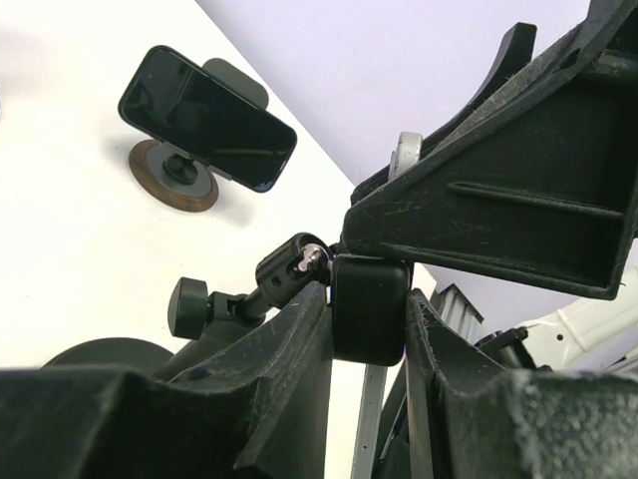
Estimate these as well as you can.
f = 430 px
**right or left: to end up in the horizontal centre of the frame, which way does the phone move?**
Right

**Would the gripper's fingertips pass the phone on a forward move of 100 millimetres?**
No

